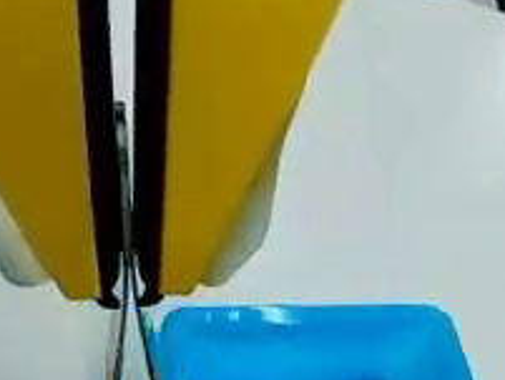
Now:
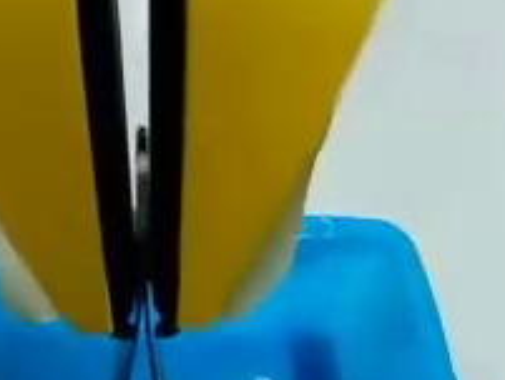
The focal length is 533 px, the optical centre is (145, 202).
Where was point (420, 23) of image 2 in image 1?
[424, 108]
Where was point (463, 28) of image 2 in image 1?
[458, 111]
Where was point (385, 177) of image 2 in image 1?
[406, 256]
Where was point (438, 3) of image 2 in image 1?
[436, 86]
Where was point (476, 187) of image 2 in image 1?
[472, 261]
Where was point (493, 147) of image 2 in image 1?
[485, 225]
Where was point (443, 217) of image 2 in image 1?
[449, 288]
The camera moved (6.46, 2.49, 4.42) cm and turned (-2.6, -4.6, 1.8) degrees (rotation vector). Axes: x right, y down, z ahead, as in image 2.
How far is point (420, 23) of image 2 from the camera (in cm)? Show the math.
In image 1: (424, 108)
Lens distortion: too large to triangulate
Estimated depth ≈ 33.7 cm
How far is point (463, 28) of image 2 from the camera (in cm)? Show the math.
In image 1: (458, 111)
Lens distortion: too large to triangulate
Estimated depth ≈ 34.4 cm
